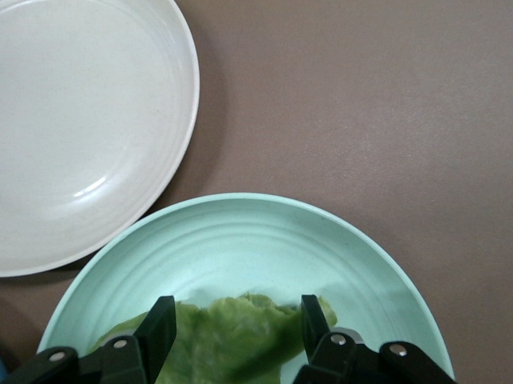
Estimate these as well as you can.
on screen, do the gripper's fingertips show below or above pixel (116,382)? above
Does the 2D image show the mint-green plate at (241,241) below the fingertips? no
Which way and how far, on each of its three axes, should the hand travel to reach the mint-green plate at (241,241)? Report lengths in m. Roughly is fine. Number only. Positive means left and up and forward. [+0.00, +0.04, +0.00]
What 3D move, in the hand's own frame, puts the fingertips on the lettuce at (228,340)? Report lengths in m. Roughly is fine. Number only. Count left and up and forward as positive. [+0.00, -0.01, -0.02]
